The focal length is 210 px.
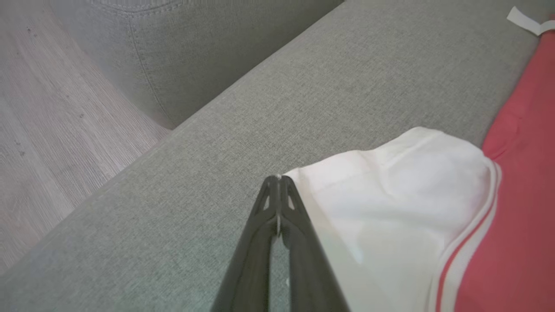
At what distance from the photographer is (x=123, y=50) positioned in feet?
0.717

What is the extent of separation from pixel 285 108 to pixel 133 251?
0.427 feet

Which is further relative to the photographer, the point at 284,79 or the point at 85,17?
the point at 85,17

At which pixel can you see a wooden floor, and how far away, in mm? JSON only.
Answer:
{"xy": [44, 130], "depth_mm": 473}

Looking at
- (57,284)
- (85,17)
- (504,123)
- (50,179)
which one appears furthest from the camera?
(50,179)

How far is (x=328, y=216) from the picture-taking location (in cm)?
13.2

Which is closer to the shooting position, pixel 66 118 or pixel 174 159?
pixel 174 159

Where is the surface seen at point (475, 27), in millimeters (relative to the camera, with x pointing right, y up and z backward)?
(184, 128, -184)

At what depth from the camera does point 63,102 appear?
49.5 centimetres

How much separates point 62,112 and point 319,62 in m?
0.643

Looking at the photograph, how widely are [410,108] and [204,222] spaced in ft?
0.526

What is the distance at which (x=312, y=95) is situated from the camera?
154 millimetres

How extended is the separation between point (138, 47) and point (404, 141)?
0.897 feet

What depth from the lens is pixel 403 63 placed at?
165 millimetres

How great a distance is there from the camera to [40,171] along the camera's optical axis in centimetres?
45.3

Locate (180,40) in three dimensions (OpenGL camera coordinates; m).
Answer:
(-0.112, 0.144, -0.240)

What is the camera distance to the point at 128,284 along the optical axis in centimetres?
11.3

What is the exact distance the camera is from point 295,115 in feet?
0.487
